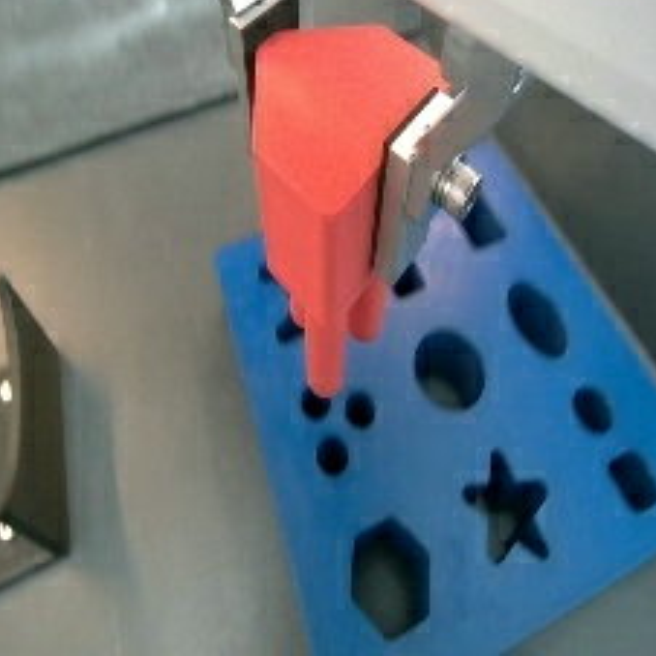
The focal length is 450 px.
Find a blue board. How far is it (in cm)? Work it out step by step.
Position in the image: (506, 451)
Opposite edges: (273, 487), (630, 341)
Size in pixels = √((630 - 273)² + (487 - 341)²) = 386 px
Physical size ≈ 22.7 cm
Depth = focal length × physical size / size in pixels = 450 × 22.7 / 386 = 26.5 cm
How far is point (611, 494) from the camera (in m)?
0.24
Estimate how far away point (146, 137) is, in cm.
44.9
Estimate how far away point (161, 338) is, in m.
0.35
